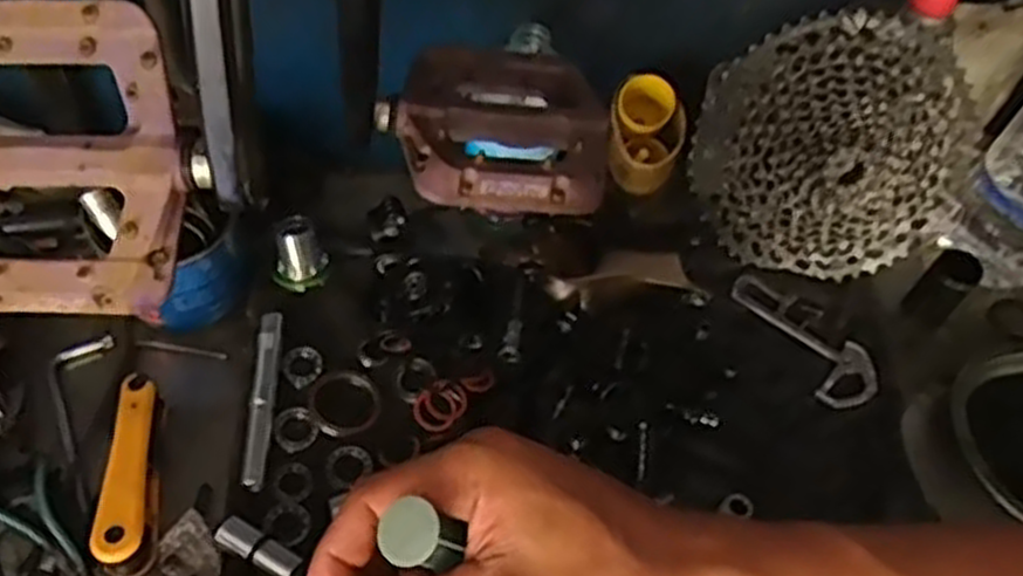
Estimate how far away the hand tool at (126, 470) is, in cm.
58.5
